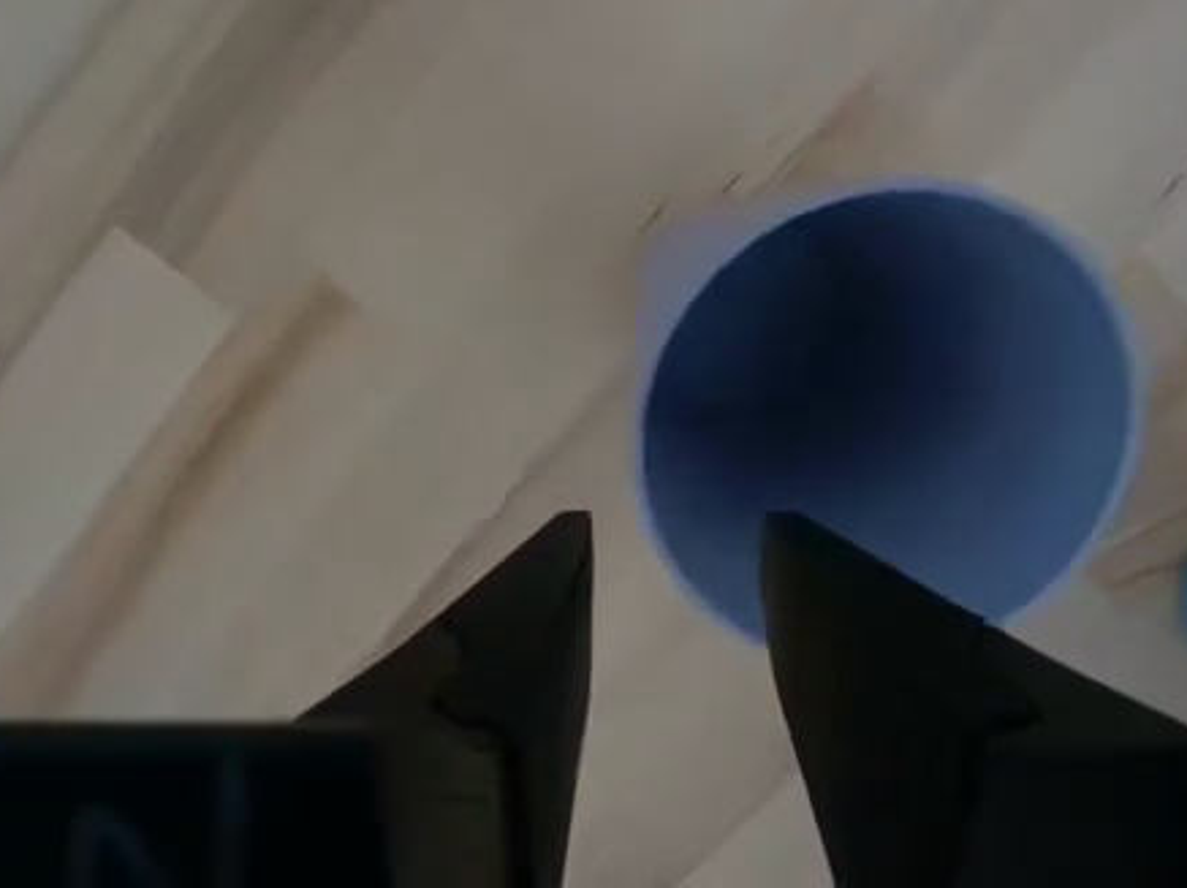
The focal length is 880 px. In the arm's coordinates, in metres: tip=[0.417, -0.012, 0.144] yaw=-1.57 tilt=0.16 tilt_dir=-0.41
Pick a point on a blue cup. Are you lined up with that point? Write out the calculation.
Blue cup: pixel (892, 376)
Spot straight below the gripper: (600, 369)
Offset right in the picture ~ 0.069 m
Offset up in the picture ~ 0.005 m
Picture right, in the arm's axes = (cos(yaw), sin(yaw)) = (cos(-1.57), sin(-1.57)) = (0.001, -1.000)
Picture up, in the arm's axes = (-sin(yaw), cos(yaw)) = (1.000, 0.001)
Move = offset right * picture right + offset up * picture up = 0.069 * (0.001, -1.000) + 0.005 * (1.000, 0.001) = (0.005, -0.069) m
New position = tip + move = (0.417, -0.012) + (0.005, -0.069) = (0.422, -0.081) m
Length of the move = sqrt(0.005**2 + (-0.069)**2) = 0.069 m
Lined up (within 0.02 m)? 0.069 >= 0.02, so no
